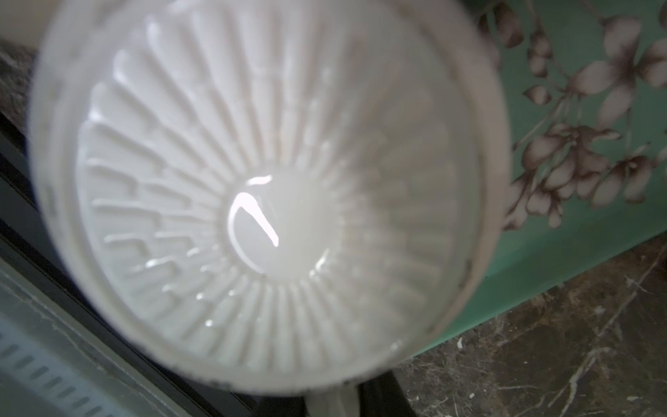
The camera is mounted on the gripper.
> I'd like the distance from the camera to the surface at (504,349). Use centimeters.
That's 18.0 cm.
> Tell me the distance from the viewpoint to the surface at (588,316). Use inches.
About 6.8 in from the camera.
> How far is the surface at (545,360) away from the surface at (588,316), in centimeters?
Somewhere around 4.5 cm.
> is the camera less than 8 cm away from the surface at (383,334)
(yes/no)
Yes
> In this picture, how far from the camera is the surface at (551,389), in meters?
The surface at (551,389) sits about 0.196 m away.
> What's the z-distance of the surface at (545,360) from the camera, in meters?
I'd say 0.186 m.
